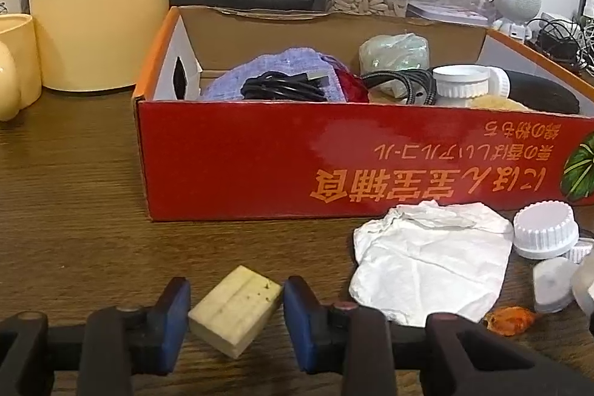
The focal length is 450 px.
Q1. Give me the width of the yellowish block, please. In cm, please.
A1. roughly 2.2 centimeters

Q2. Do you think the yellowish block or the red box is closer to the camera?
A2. the yellowish block

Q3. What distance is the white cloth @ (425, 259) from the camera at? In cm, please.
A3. roughly 20.8 centimeters

